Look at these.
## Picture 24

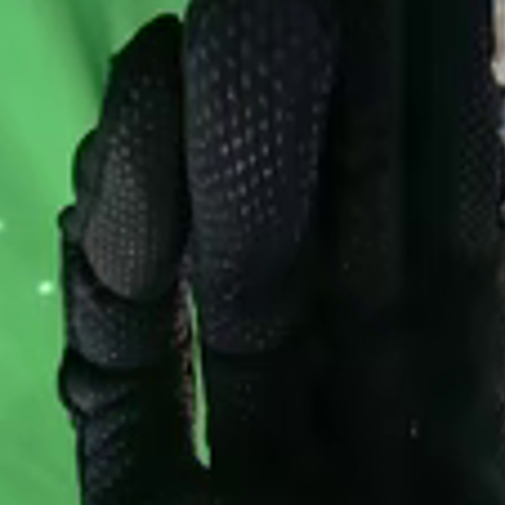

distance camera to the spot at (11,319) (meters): 1.20
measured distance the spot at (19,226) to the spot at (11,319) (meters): 0.12
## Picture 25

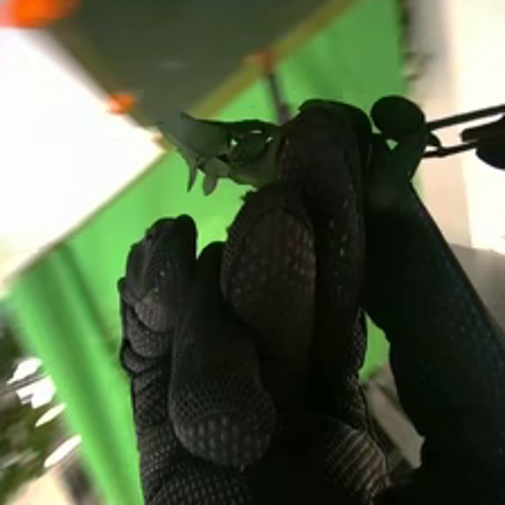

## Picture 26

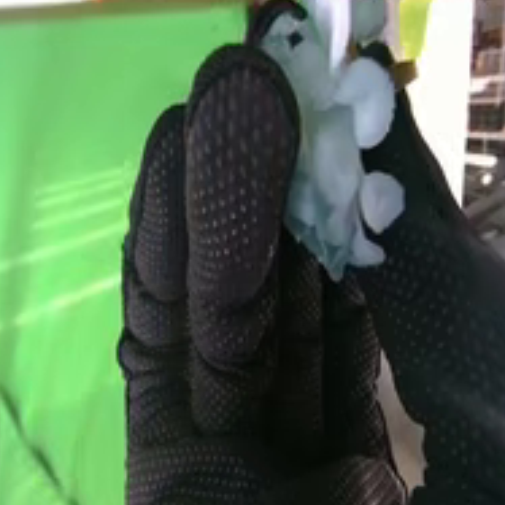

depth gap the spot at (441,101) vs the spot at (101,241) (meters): 1.29
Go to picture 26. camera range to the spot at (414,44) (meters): 2.27
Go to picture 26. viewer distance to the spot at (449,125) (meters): 2.50
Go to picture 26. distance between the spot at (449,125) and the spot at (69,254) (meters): 2.76
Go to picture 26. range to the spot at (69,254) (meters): 1.10
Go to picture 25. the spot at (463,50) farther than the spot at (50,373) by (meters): 0.95
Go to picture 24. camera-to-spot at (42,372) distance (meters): 1.25
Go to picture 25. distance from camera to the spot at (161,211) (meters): 1.22
